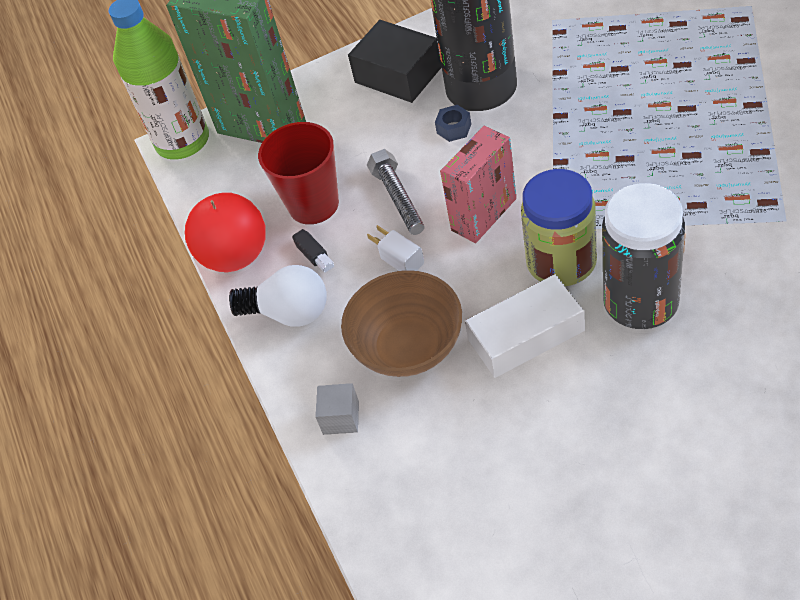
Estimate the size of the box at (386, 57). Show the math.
True size ≈ 9.0 cm
Opposite edges: (355, 47), (435, 74)
Size in the image = √((435 - 355)² + (74 - 47)²) = 84 px
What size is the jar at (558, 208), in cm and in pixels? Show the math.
True size ≈ 9.9 cm
Opposite edges: (557, 169), (560, 280)
Size in the image = √((560 - 557)² + (280 - 169)²) = 111 px
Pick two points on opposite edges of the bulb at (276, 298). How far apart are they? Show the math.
True size ≈ 4.7 cm
Opposite edges: (273, 318), (283, 267)
Size in the image = √((283 - 273)² + (318 - 267)²) = 52 px
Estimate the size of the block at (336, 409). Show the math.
True size ≈ 4.2 cm
Opposite edges: (335, 384), (338, 433)
Size in the image = √((338 - 335)² + (433 - 384)²) = 49 px
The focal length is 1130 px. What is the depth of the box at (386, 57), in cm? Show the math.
Depth = focal length · true size / size in the image = 1130 · 9.0 / 84 = 121.1 cm
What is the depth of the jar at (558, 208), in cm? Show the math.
Depth = focal length · true size / size in the image = 1130 · 9.9 / 111 = 100.8 cm
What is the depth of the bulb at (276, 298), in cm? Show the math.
Depth = focal length · true size / size in the image = 1130 · 4.7 / 52 = 102.1 cm
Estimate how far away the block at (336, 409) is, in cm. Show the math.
Depth = focal length · true size / size in the image = 1130 · 4.2 / 49 = 96.9 cm
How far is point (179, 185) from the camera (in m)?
1.172
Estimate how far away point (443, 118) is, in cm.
115.2
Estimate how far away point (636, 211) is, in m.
0.898
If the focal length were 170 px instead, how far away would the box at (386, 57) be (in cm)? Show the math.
Depth = focal length · true size / size in the image = 170 · 9.0 / 84 = 18.2 cm
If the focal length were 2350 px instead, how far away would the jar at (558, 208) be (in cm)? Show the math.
Depth = focal length · true size / size in the image = 2350 · 9.9 / 111 = 209.6 cm
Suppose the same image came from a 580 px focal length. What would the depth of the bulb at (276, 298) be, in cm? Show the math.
Depth = focal length · true size / size in the image = 580 · 4.7 / 52 = 52.4 cm
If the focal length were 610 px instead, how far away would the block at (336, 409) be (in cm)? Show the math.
Depth = focal length · true size / size in the image = 610 · 4.2 / 49 = 52.3 cm
